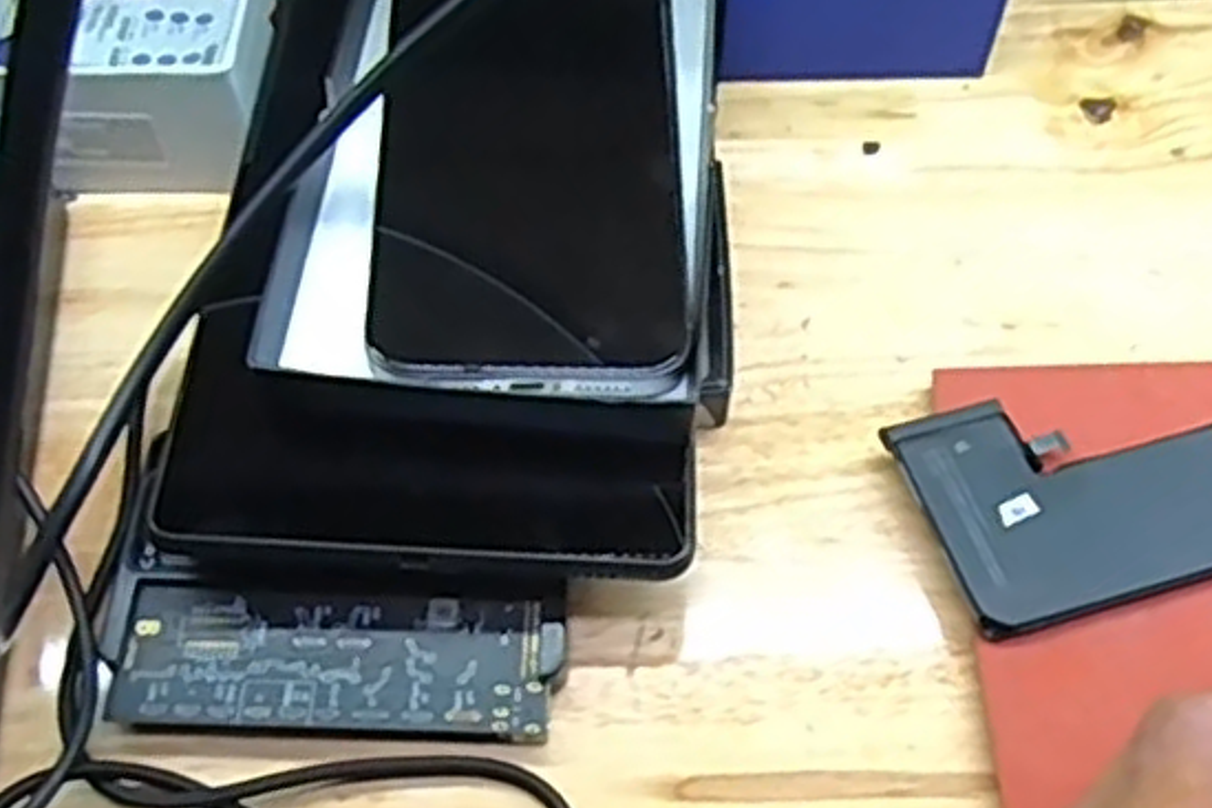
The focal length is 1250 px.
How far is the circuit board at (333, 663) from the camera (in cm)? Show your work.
Edge pixels: (116, 651), (565, 666)
True size ≈ 10.3 cm
Size in the image = √((565 − 116)² + (666 − 651)²) = 449 px
Depth = focal length × true size ÷ size in the image = 1250 × 10.3 ÷ 449 = 28.7 cm
